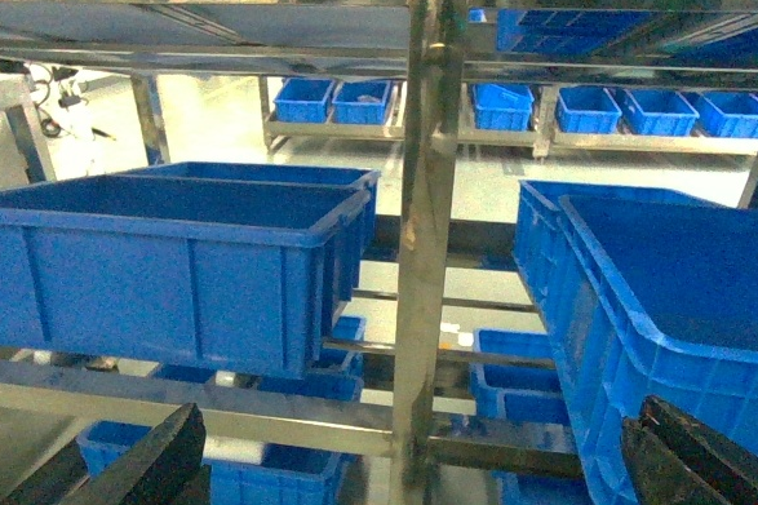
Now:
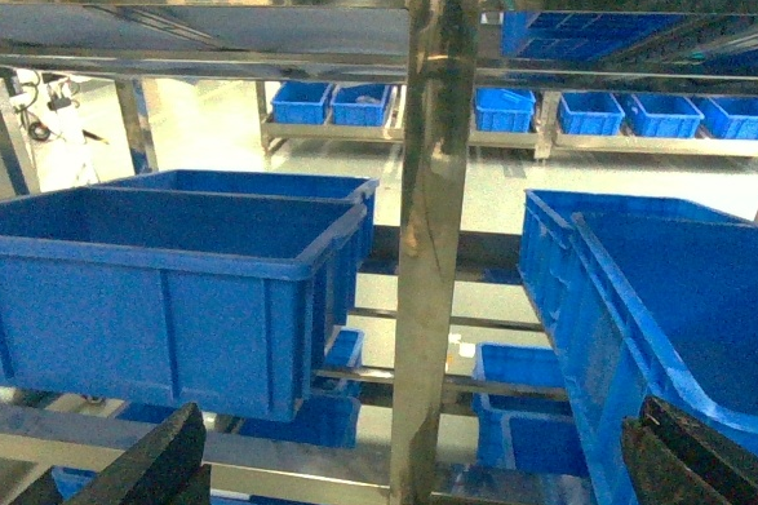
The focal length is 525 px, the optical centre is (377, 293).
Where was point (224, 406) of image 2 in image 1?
[243, 363]
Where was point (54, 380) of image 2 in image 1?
[89, 344]
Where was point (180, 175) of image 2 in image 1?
[191, 166]
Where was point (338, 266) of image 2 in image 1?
[345, 242]
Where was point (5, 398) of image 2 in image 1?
[44, 360]
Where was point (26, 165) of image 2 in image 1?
[44, 158]
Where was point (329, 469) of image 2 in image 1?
[337, 417]
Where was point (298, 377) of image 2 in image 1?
[310, 337]
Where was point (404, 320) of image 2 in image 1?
[405, 276]
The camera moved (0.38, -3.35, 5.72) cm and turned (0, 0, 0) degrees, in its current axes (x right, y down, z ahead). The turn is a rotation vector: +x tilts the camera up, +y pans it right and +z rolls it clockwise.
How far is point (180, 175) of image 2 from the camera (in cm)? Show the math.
Same point in image 1: (191, 166)
Lens distortion: small
Without the rotation = (191, 166) rotated by (0, 0, 0) degrees = (191, 166)
Disparity in x = 191 - 180 = 11 px
Pixels from centre = 191 - 377 = -186 px
Depth = (focal length × move right - pixels from centre × move ahead) / disparity = (525 × 0.38 - (-186) × 5.72) / 11 = (199.5 - (-1063.92)) / 11 = 1263.42 / 11 = 114.9 cm
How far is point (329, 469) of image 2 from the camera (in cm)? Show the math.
Same point in image 1: (337, 417)
Lens distortion: small
Without the rotation = (337, 417) rotated by (0, 0, 0) degrees = (337, 417)
Disparity in y = 417 - 469 = -52 px
Pixels from centre = 417 - 293 = 124 px
Depth = (focal length × move down - pixels from centre × move ahead) / disparity = (525 × (-3.35) - 124 × 5.72) / (-52) = (-1758.75 - 709.28) / (-52) = -2468.03 / (-52) = 47.5 cm
